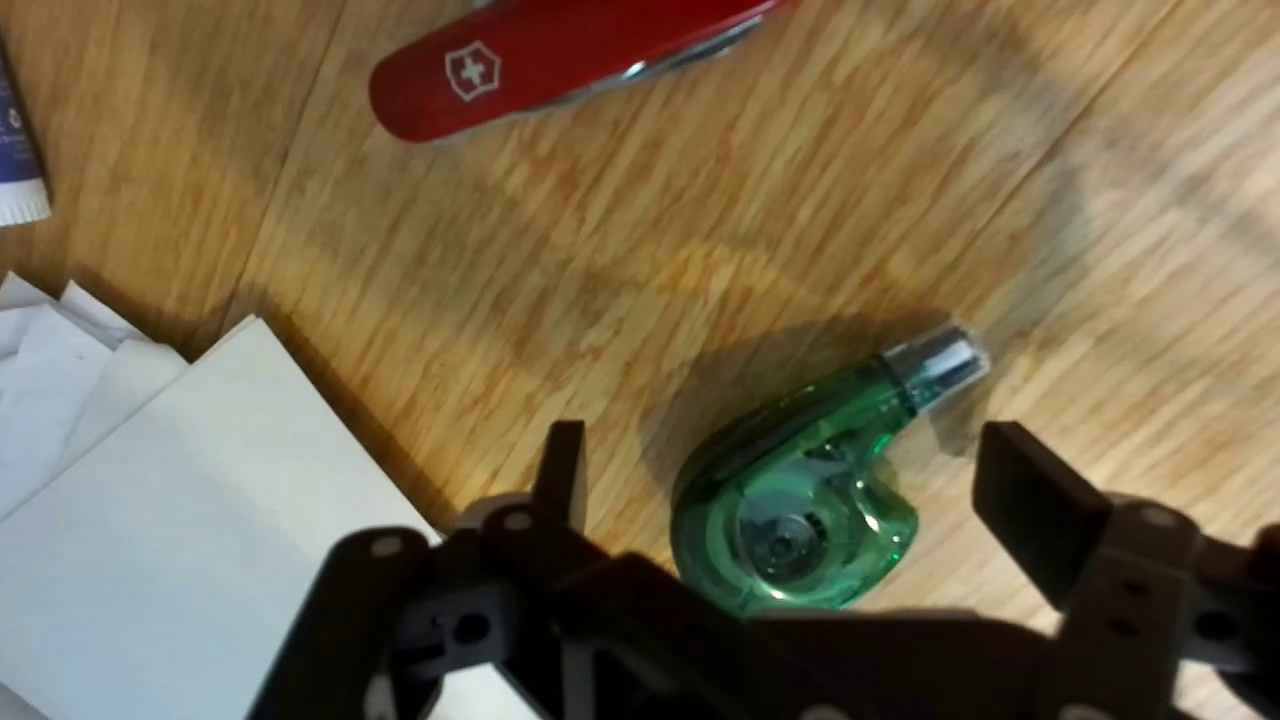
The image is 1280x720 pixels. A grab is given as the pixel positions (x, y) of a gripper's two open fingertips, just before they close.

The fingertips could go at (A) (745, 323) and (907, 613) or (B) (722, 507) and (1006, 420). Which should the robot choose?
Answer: A

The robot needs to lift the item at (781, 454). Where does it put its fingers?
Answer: [[775, 339], [898, 594]]

